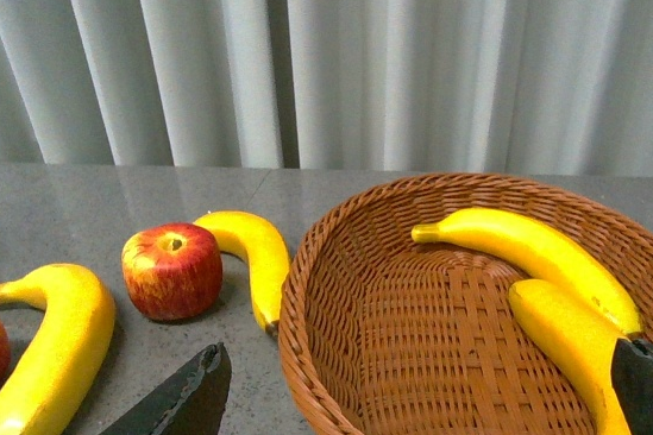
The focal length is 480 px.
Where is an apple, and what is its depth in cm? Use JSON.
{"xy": [170, 259], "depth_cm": 33.8}
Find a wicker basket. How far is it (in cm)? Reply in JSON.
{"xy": [416, 377], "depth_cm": 29.5}
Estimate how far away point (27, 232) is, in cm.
48.3
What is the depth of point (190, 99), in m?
0.622
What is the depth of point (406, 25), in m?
0.551
